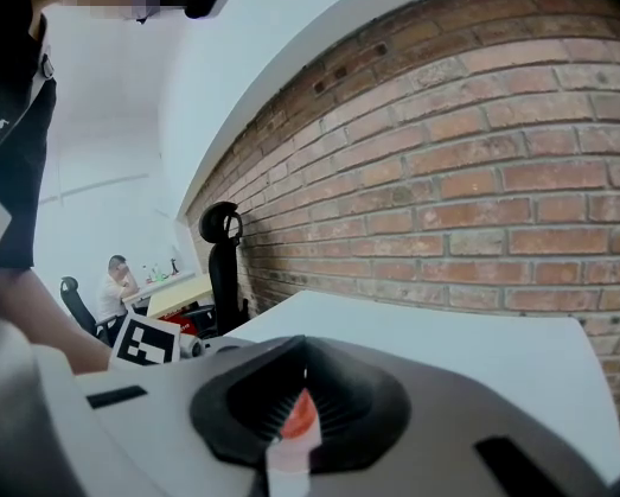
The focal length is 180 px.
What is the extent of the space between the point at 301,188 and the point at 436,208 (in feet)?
1.248

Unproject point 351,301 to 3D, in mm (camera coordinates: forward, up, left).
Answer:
(502, -156, -121)

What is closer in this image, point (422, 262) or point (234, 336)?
point (422, 262)

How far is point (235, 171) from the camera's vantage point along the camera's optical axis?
0.799 metres

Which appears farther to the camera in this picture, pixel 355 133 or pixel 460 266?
pixel 355 133

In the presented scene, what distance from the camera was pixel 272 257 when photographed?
2.506ft

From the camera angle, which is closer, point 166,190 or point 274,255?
point 274,255

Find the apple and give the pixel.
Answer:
[296,413]

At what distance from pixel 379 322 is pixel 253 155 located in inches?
28.96

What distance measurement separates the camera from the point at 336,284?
0.550 meters

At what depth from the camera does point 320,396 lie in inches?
3.20

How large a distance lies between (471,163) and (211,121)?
2.710ft

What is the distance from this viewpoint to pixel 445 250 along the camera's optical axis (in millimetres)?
314

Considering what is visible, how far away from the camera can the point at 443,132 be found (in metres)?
0.255

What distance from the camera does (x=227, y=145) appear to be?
68.9cm

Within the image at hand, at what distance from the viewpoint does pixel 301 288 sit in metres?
0.675

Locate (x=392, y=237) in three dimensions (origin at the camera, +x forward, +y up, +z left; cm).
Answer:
(39.1, 2.5, -19.2)

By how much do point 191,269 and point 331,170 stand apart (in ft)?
6.725
